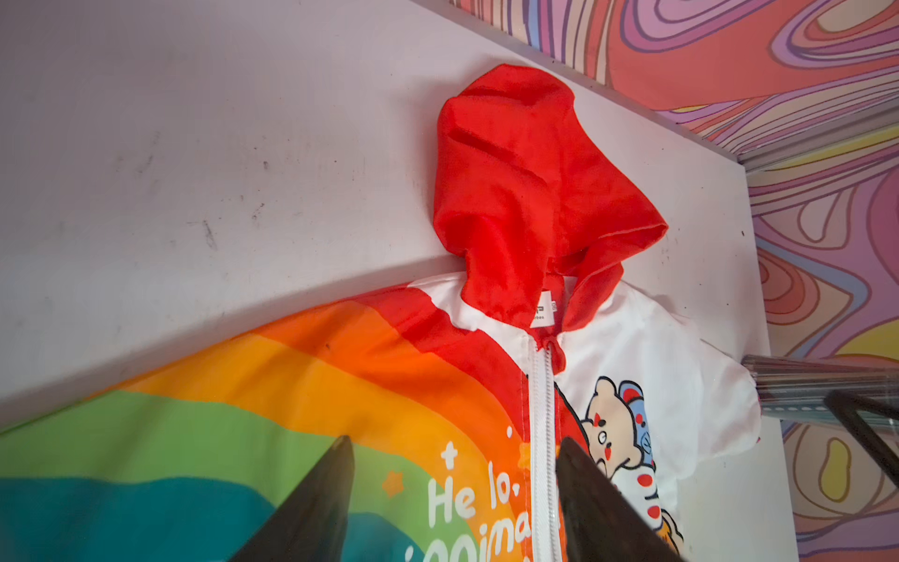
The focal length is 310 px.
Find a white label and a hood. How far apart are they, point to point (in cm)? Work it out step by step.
White label: pixel (544, 319), depth ≈ 29.4 cm
Hood: pixel (538, 209), depth ≈ 23.8 cm
Difference across the image ≈ 8.7 cm
Depth difference = 29.4 − 23.8 = 5.6 cm
Total distance = √(difference across the image² + depth difference²) = √(8.7² + 5.6²) = 10.3 cm
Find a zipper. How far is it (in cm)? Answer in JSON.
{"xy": [544, 492], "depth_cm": 27.5}
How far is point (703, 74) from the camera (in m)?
0.42
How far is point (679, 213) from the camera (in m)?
0.45
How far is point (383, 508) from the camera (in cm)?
20.4
